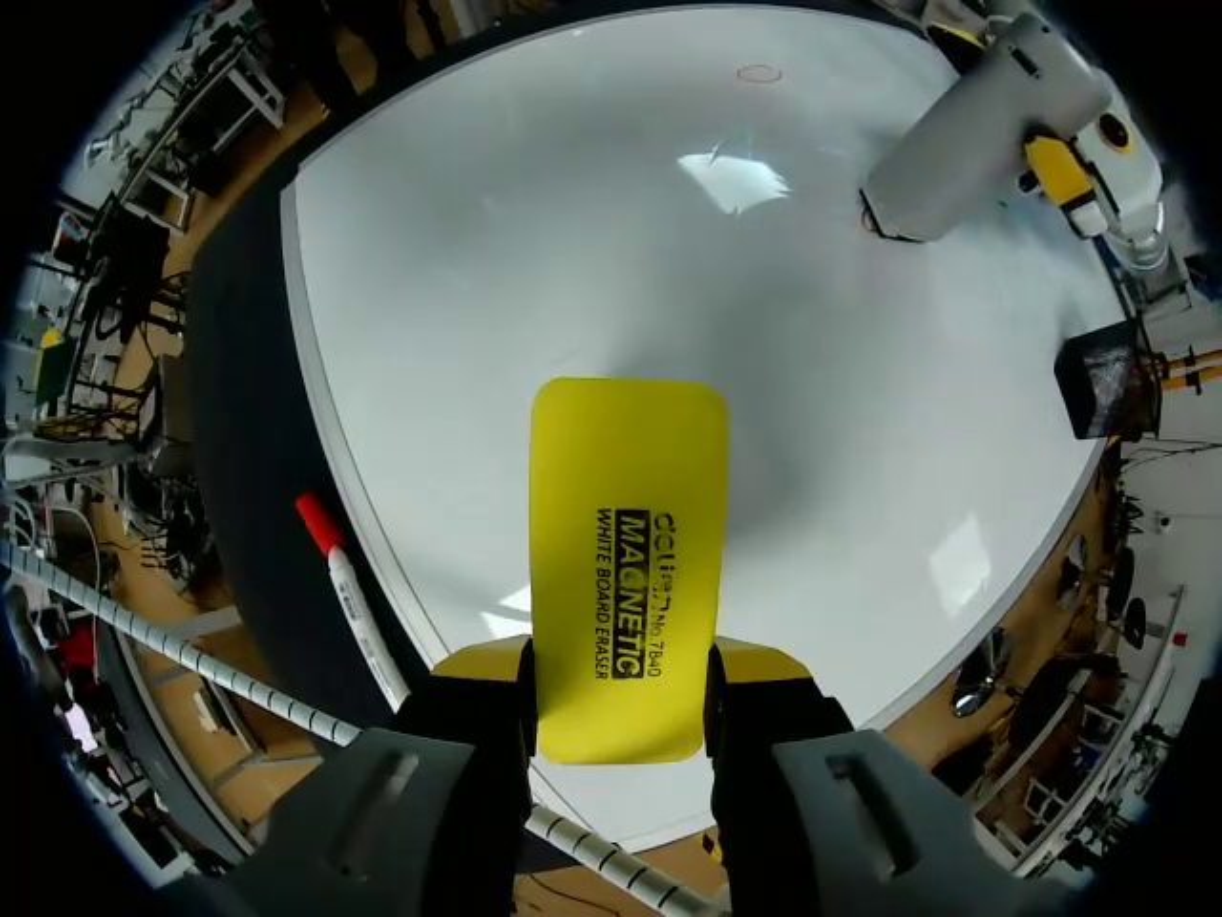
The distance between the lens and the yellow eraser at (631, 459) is 9 centimetres.
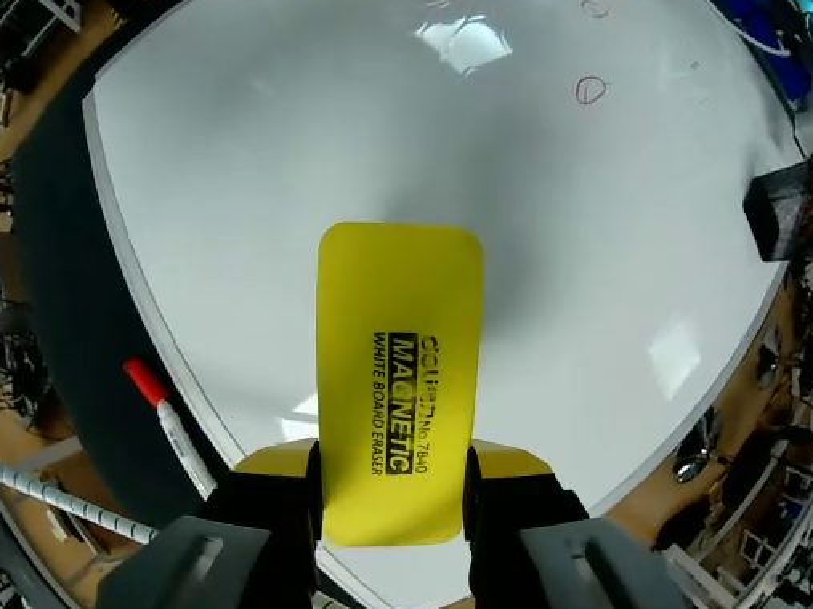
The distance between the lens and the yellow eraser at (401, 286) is 9 centimetres.
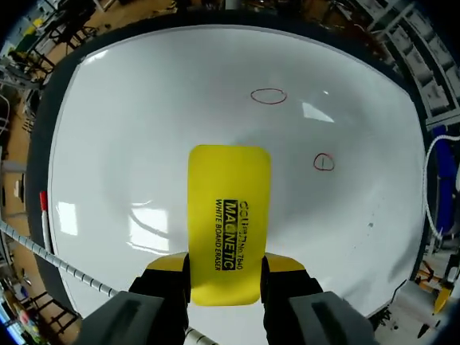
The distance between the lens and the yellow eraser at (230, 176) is 9 centimetres.
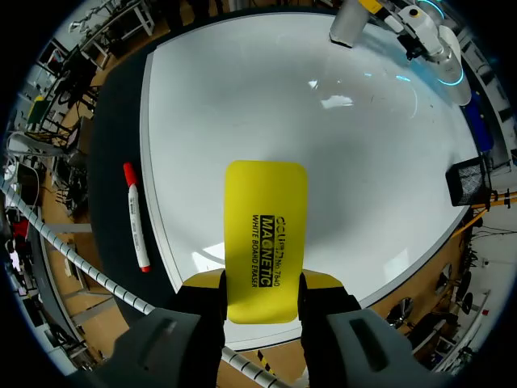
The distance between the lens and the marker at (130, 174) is 18 centimetres.
